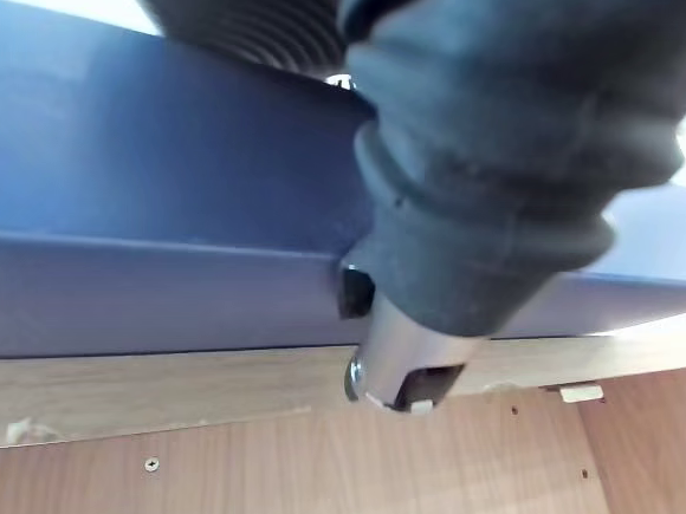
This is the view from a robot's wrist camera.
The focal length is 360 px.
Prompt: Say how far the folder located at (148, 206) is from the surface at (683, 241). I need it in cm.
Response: 17.0

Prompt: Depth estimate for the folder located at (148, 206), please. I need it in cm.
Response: 6.3

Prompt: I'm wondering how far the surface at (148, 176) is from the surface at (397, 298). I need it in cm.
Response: 5.1

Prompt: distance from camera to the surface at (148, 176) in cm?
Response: 6.5

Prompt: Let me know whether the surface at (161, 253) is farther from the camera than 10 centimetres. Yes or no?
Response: No

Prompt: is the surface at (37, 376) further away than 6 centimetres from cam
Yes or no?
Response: Yes

